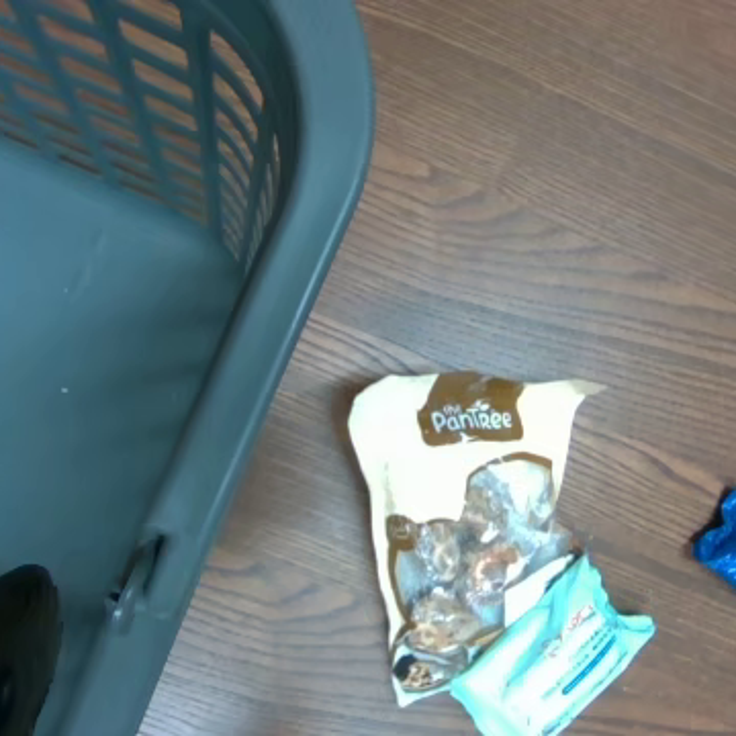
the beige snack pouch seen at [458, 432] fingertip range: 0.31 metres
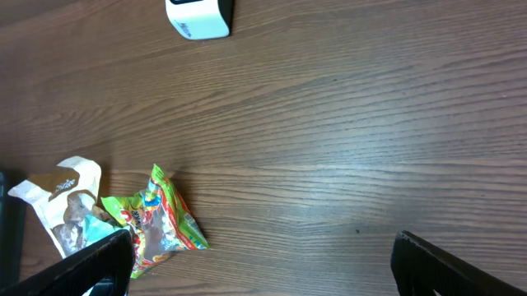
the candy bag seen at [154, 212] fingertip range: 0.32 metres
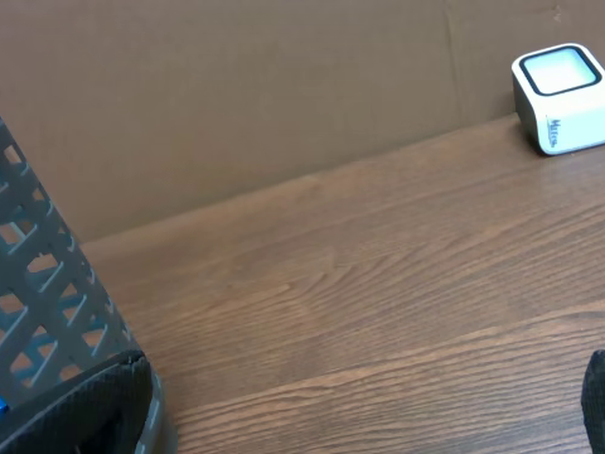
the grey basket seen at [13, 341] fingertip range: 0.17 metres
